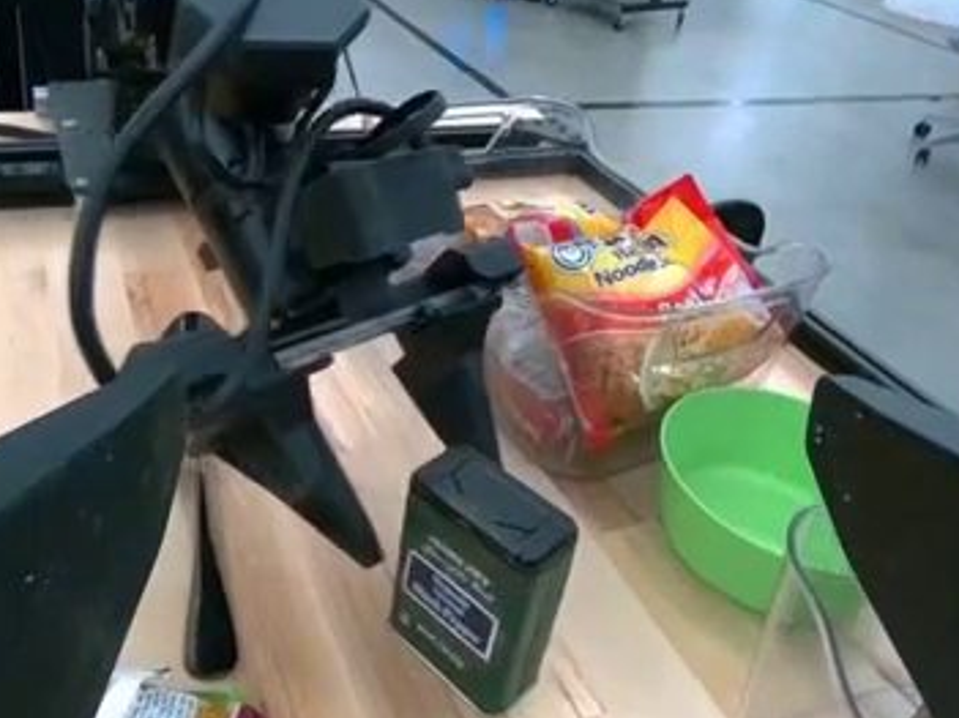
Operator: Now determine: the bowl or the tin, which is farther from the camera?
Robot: bowl
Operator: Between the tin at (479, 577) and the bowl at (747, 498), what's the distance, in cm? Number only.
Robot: 19.8
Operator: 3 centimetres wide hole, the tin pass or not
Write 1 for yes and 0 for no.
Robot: 0
